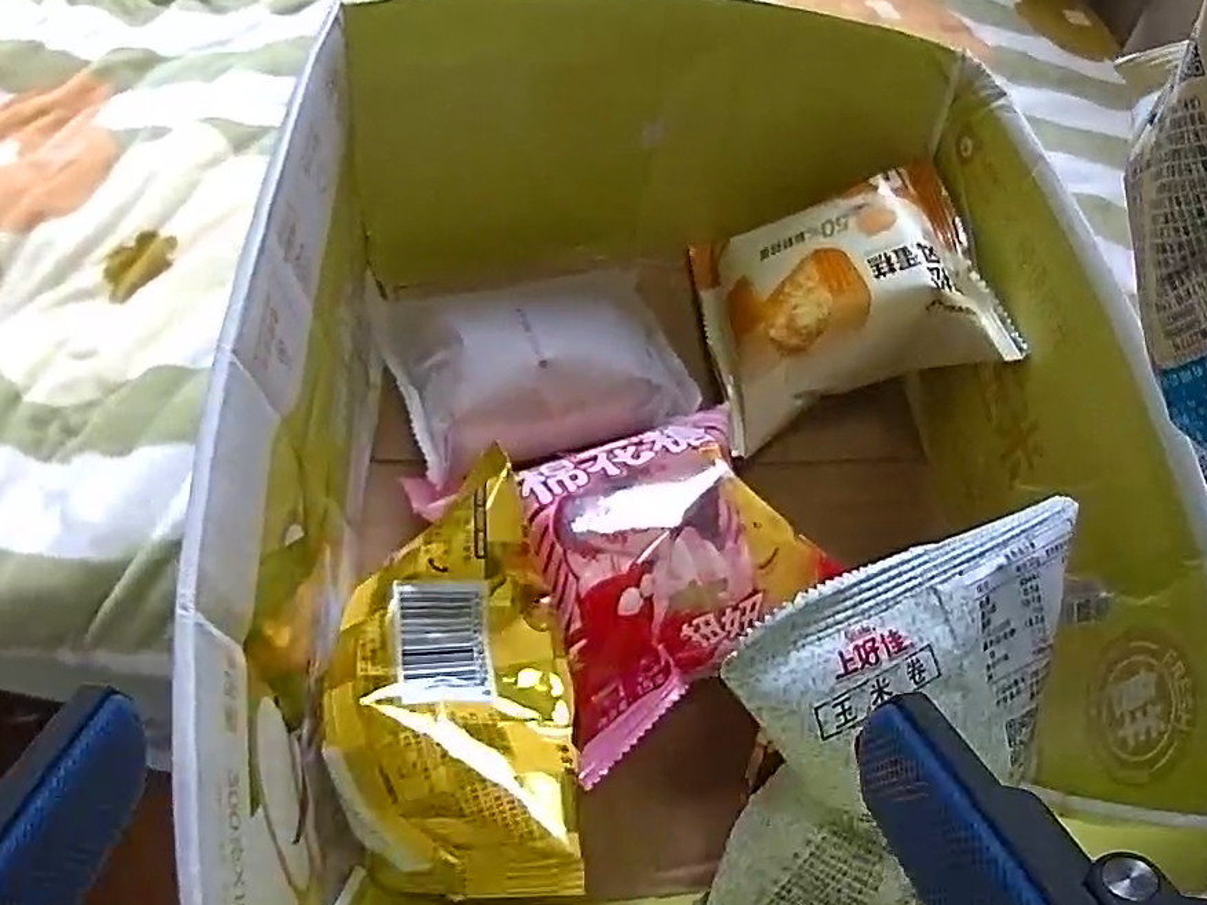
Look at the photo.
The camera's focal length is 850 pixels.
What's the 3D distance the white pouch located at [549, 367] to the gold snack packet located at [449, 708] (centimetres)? Approx. 14.0cm.
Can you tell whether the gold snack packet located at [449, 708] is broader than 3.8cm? Yes.
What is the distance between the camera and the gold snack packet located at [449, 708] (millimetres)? Approx. 206mm.
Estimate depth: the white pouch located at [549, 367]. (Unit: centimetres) Approx. 30.4cm.
